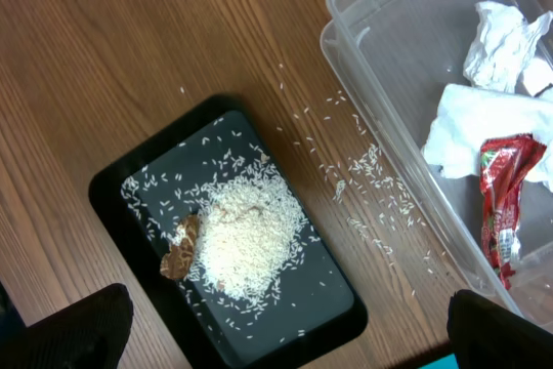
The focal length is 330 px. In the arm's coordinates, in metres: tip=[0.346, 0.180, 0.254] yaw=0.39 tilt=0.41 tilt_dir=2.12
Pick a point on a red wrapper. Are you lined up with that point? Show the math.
Red wrapper: at (512, 154)
Going straight down, the gripper lands at: (307, 204)
Offset right in the picture: about 0.184 m
Offset up in the picture: about 0.053 m
Picture right, in the arm's axes = (cos(yaw), sin(yaw)) = (cos(0.39), sin(0.39)) = (0.925, 0.380)
Picture up, in the arm's axes = (-sin(yaw), cos(yaw)) = (-0.380, 0.925)
Move = offset right * picture right + offset up * picture up = 0.184 * (0.925, 0.380) + 0.053 * (-0.380, 0.925) = (0.150, 0.119) m
Target = tip + move = (0.346, 0.180) + (0.150, 0.119) = (0.496, 0.299) m
Distance to move = sqrt(0.150^2 + 0.119^2) = 0.191 m
Lined up (within 0.02 m)? 0.191 >= 0.02, so no
